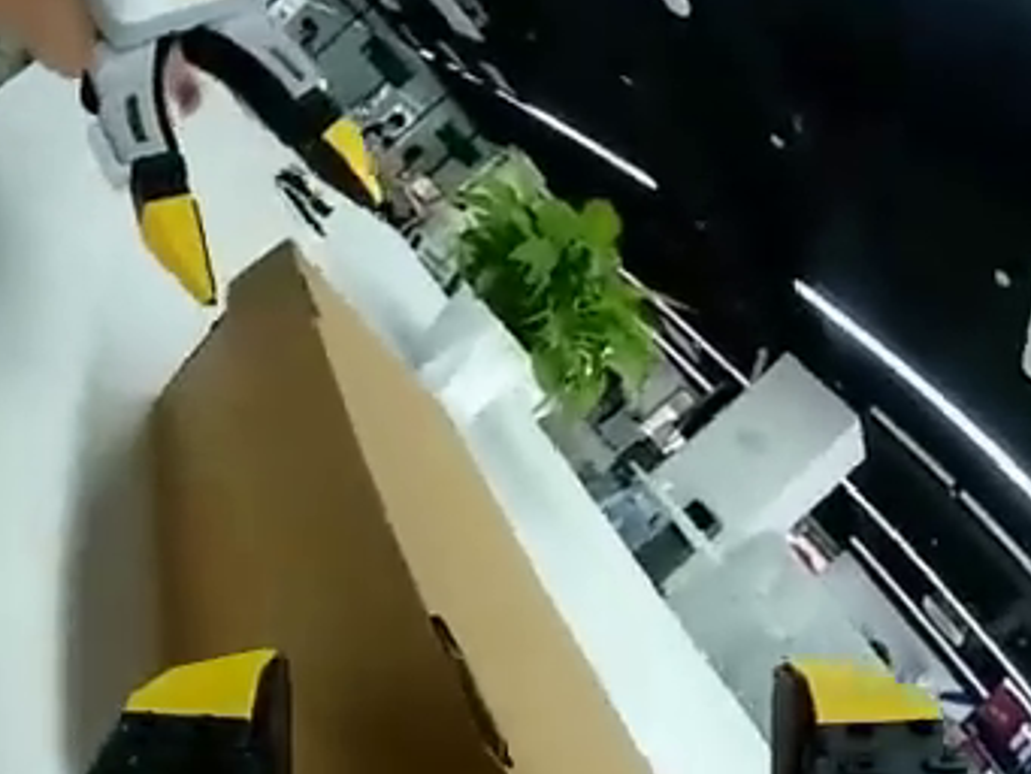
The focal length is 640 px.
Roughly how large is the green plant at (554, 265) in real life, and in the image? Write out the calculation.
Real size: about 33.8 cm
Edge pixels: (492, 180), (636, 379)
Size in pixels = sqrt((636 - 492)^2 + (379 - 180)^2) = 246 px
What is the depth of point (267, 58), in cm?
25.2
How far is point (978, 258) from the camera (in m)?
2.406
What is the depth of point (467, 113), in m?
5.318
